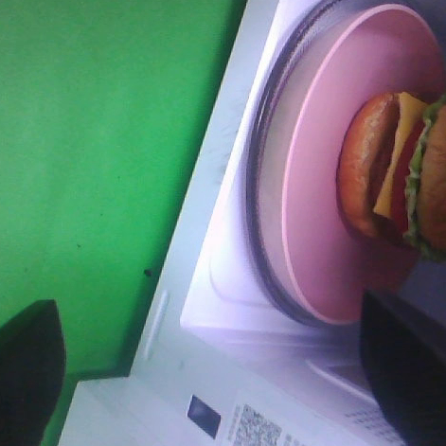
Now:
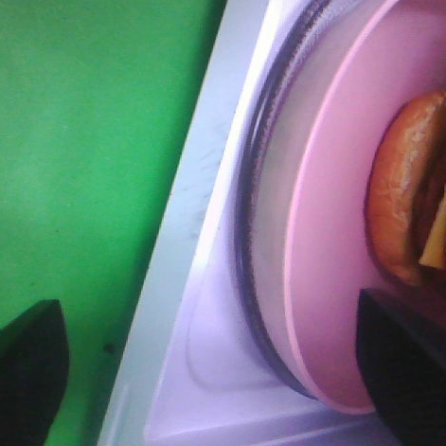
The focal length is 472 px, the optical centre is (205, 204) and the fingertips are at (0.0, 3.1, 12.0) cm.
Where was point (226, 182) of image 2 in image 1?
[240, 146]
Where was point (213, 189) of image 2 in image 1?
[232, 150]
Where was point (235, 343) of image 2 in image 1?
[244, 271]
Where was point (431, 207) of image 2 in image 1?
[382, 173]
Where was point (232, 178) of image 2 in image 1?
[245, 143]
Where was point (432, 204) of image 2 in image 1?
[383, 170]
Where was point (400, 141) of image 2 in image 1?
[361, 126]
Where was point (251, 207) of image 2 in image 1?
[259, 163]
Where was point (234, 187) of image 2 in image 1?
[246, 149]
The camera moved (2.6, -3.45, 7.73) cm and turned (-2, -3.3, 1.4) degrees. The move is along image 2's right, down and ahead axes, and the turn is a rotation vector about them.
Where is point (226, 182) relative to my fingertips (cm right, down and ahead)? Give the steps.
Match in image 1: (240, 146)
Lens distortion: small
Corrected for the turn = (240, 146) rotated by (2, 3.3, -1.4) degrees = (266, 128)
Parallax in y = 128 - 182 = -54 px
Pixels from centre = 128 - 204 = -76 px
Depth = (focal length · move down - pixels from centre · move ahead) / parallax = (472 · (-3.45) - (-76) · 7.73) / (-54) = (-1628.4 - (-587.48)) / (-54) = -1040.92 / (-54) = 19.3 cm
Right of the camera = (x - centre x) · depth / focal length = (226 - 205) · 19.3 / 472 = 0.9 cm
Down from the camera = (y - centre y) · depth / focal length = (182 - 204) · 19.3 / 472 = -0.9 cm
From the fingertips = (right, down, depth) - fingertips = (0.9, -0.9, 19.3) - (0.0, 3.1, 12.0) = (0.9, -4.0, 7.3) cm
If I closed now, would that point be between the fingertips? no
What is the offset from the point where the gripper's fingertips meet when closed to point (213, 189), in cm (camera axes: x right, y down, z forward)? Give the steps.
Match in image 1: (232, 150)
Lens distortion: small
Corrected for the turn = (232, 150) rotated by (2, 3.3, -1.4) degrees = (258, 132)
Parallax in y = 132 - 189 = -57 px
Pixels from centre = 132 - 204 = -72 px
Depth = (focal length · move down - pixels from centre · move ahead) / parallax = (472 · (-3.45) - (-72) · 7.73) / (-57) = (-1628.4 - (-556.56)) / (-57) = -1071.84 / (-57) = 18.8 cm
Right of the camera = (x - centre x) · depth / focal length = (213 - 205) · 18.8 / 472 = 0.3 cm
Down from the camera = (y - centre y) · depth / focal length = (189 - 204) · 18.8 / 472 = -0.6 cm
From the fingertips = (right, down, depth) - fingertips = (0.3, -0.6, 18.8) - (0.0, 3.1, 12.0) = (0.3, -3.7, 6.8) cm
If I closed now, would that point be between the fingertips? no
